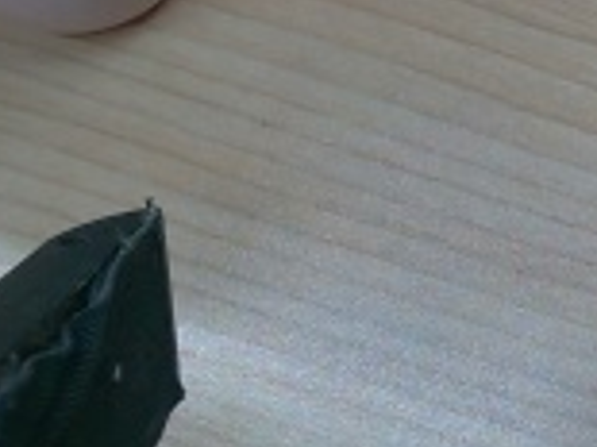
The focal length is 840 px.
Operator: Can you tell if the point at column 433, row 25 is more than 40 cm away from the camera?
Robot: No
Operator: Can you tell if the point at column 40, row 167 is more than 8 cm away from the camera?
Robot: Yes
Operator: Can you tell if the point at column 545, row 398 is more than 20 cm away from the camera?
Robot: No
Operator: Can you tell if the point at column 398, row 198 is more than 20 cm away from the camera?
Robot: No
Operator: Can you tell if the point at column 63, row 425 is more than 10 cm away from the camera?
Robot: No
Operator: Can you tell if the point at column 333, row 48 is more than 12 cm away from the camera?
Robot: Yes
